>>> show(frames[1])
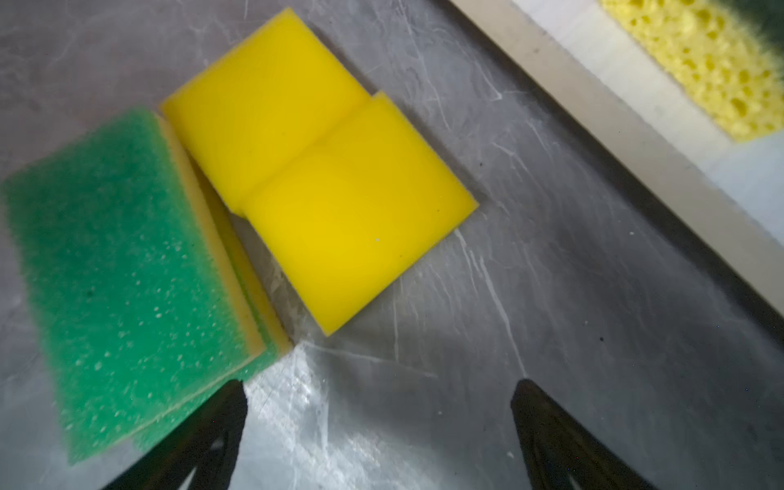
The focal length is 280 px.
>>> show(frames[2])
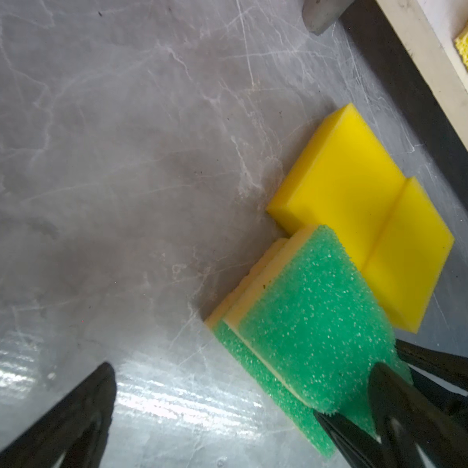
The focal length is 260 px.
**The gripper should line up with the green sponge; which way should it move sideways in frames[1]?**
left

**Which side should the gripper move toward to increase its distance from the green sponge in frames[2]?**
left

